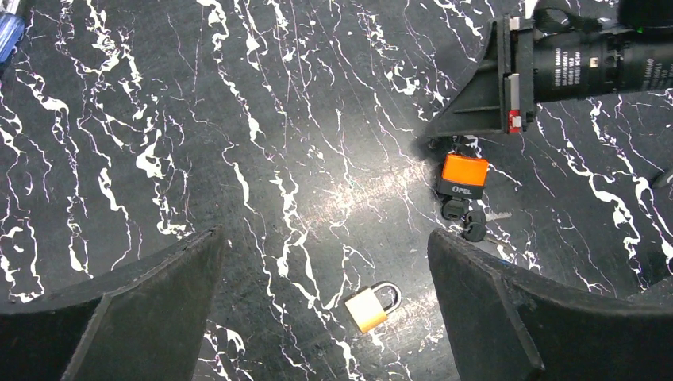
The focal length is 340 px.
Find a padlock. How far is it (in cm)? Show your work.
Location: (367, 311)
Endpoints: (353, 318), (398, 288)
Apparent size = √((398 − 353)² + (318 − 288)²) = 54 px
Real size ≈ 5.8 cm
Distance = focal length × real size ÷ apparent size = 340 × 5.8 ÷ 54 = 36.5 cm
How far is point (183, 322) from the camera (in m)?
0.109
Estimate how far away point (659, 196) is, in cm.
38.9
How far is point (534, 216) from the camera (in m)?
0.383
